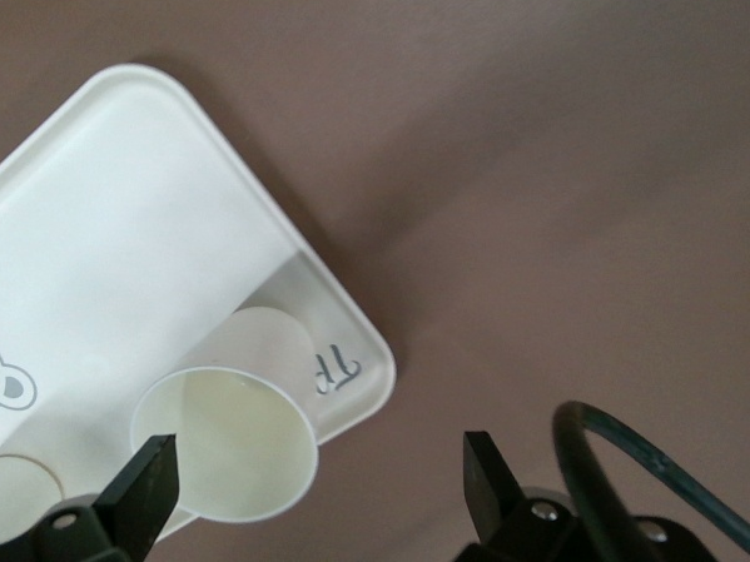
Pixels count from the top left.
For alignment with the tray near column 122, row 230, would you move the gripper left or right? Tell me briefly.
Answer:
left
How far ahead, along the approach direction, is the tray from the gripper fingers (metres)? Tell me briefly.
Answer:
Estimated 0.098 m.
